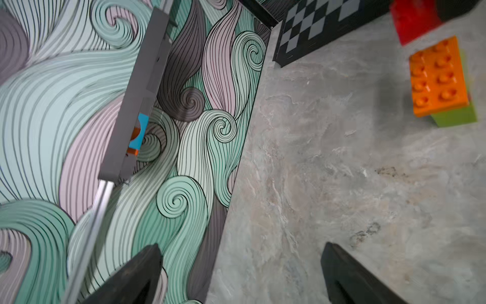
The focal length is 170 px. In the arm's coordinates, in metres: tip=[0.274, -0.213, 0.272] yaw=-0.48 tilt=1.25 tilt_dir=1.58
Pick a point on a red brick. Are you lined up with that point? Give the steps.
Red brick: pixel (413, 21)
Going straight down, the gripper lands at: (406, 255)
Gap right in the picture ~ 0.111 m
Gap up in the picture ~ 0.147 m
Picture right, in the arm's axes = (cos(yaw), sin(yaw)) = (cos(-0.48), sin(-0.48)) = (0.887, -0.462)
Picture up, in the arm's axes = (-sin(yaw), cos(yaw)) = (0.462, 0.887)
Move = gap right * picture right + gap up * picture up = 0.111 * (0.887, -0.462) + 0.147 * (0.462, 0.887) = (0.166, 0.079) m
New position = tip + move = (0.274, -0.213) + (0.166, 0.079) = (0.440, -0.134) m
Distance to move = sqrt(0.166**2 + 0.079**2) = 0.184 m
Lined up (within 0.02 m)? 0.184 >= 0.02, so no
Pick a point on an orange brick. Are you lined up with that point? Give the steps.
Orange brick: pixel (438, 78)
Going straight down, the gripper lands at: (406, 255)
Gap right in the picture ~ 0.107 m
Gap up in the picture ~ 0.129 m
Picture right, in the arm's axes = (cos(yaw), sin(yaw)) = (cos(-0.48), sin(-0.48)) = (0.887, -0.462)
Picture up, in the arm's axes = (-sin(yaw), cos(yaw)) = (0.462, 0.887)
Move = gap right * picture right + gap up * picture up = 0.107 * (0.887, -0.462) + 0.129 * (0.462, 0.887) = (0.155, 0.065) m
New position = tip + move = (0.274, -0.213) + (0.155, 0.065) = (0.429, -0.148) m
Distance to move = sqrt(0.155**2 + 0.065**2) = 0.168 m
Lined up (within 0.02 m)? 0.168 >= 0.02, so no
